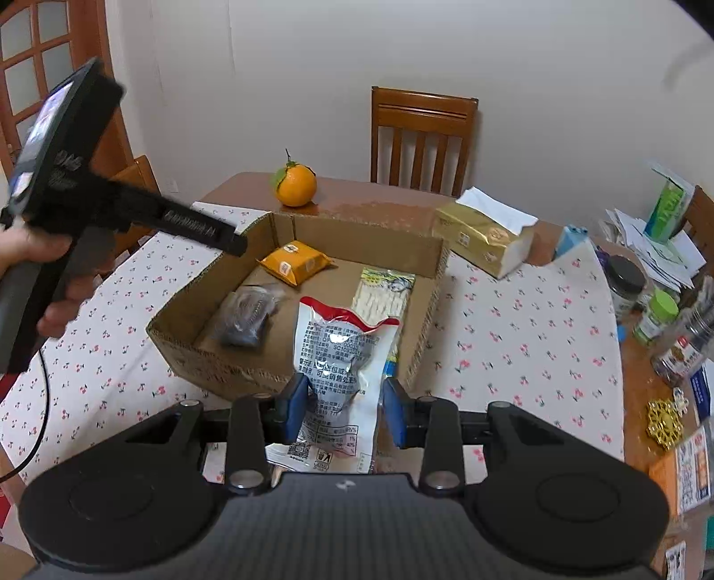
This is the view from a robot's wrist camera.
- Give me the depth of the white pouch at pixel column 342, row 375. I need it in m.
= 0.142
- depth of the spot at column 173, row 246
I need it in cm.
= 52.1
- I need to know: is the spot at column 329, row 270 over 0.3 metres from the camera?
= Yes
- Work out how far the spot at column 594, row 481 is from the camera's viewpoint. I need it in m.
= 0.045
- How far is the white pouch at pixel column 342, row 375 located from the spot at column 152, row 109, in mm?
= 2019
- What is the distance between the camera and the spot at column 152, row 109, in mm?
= 1400
